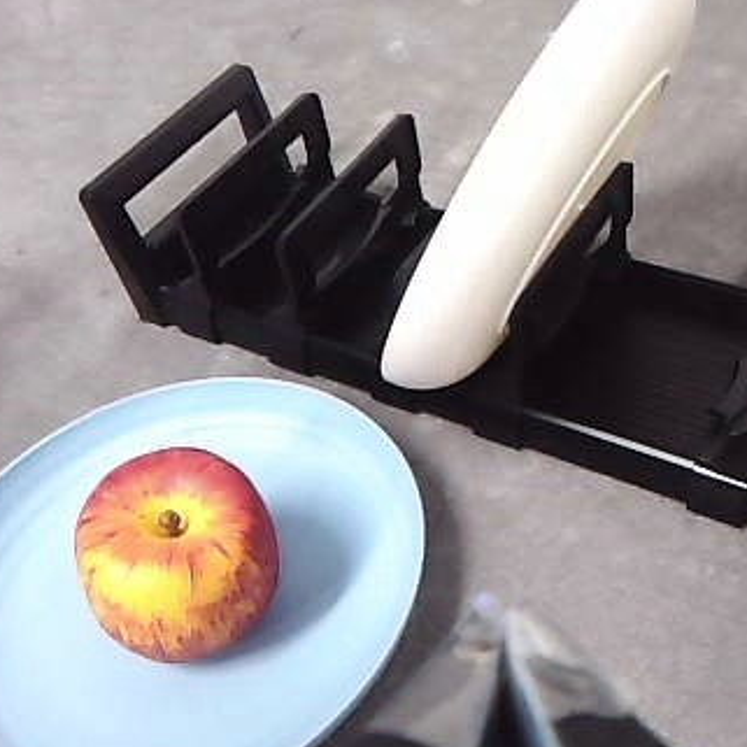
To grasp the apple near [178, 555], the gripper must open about 6.6 cm.
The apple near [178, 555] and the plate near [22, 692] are 9.6 cm apart.
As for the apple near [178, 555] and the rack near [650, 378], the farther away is the rack.
